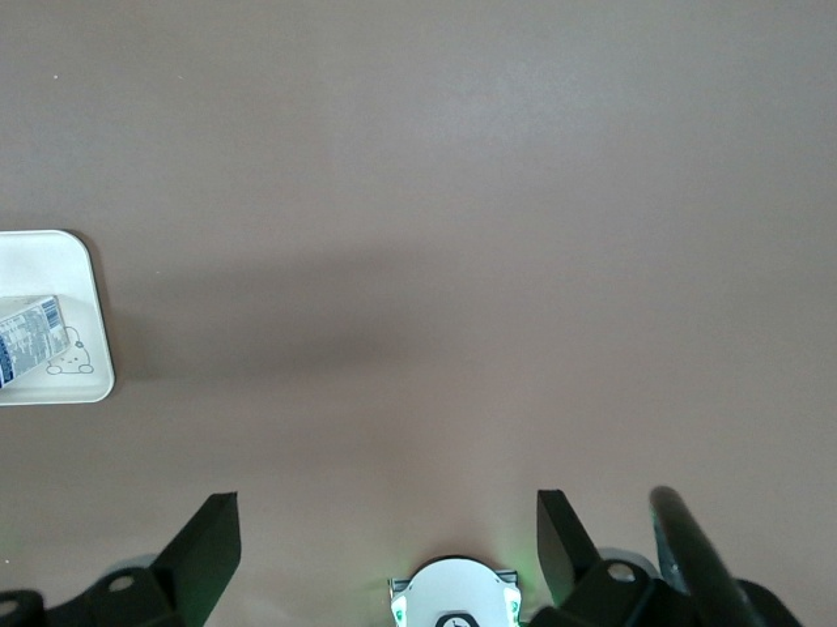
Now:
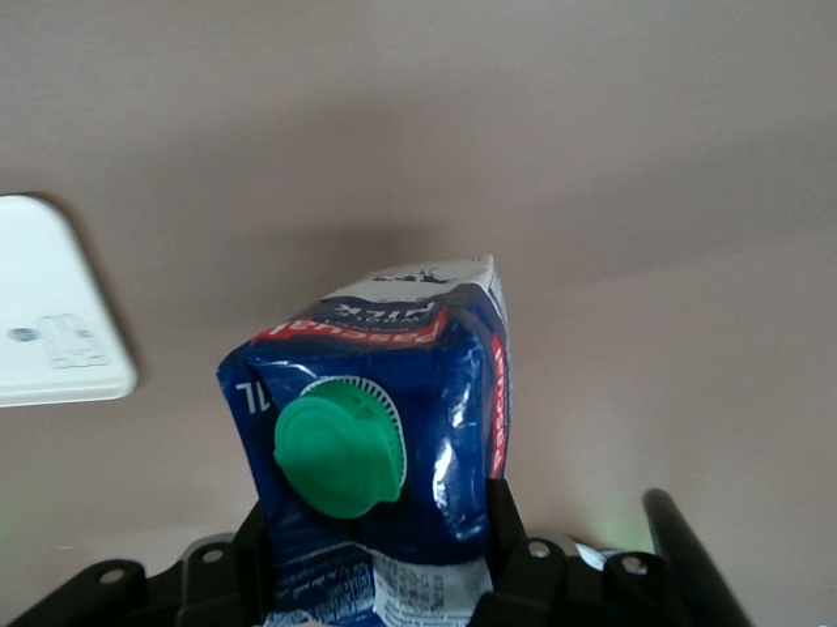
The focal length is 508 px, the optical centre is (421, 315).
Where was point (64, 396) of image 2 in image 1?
[48, 400]
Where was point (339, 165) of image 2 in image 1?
[298, 226]
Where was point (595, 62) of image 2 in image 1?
[472, 171]
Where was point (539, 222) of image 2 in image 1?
[438, 276]
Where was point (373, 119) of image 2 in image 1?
[324, 197]
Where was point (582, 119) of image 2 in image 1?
[465, 206]
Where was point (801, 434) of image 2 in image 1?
[646, 458]
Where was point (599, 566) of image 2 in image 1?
[497, 585]
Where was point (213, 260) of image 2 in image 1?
[196, 290]
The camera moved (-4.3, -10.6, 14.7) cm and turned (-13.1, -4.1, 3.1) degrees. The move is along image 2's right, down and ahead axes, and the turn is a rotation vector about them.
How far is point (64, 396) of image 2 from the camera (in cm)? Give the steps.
Match in image 1: (48, 400)
Lens distortion: small
Without the rotation = (48, 400) rotated by (13.1, 4.1, -3.1) degrees = (108, 300)
Parallax in y = 300 - 396 = -96 px
Pixels from centre = 300 - 315 = -15 px
Depth = (focal length × move down - pixels from centre × move ahead) / parallax = (508 × (-10.6) - (-15) × 14.7) / (-96) = (-5384.8 - (-220.5)) / (-96) = -5164.3 / (-96) = 53.8 cm
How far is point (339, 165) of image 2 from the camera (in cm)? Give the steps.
Match in image 1: (298, 226)
Lens distortion: small
Without the rotation = (298, 226) rotated by (13.1, 4.1, -3.1) degrees = (321, 108)
Parallax in y = 108 - 165 = -57 px
Pixels from centre = 108 - 315 = -207 px
Depth = (focal length × move down - pixels from centre × move ahead) / parallax = (508 × (-10.6) - (-207) × 14.7) / (-57) = (-5384.8 - (-3042.9)) / (-57) = -2341.9 / (-57) = 41.1 cm
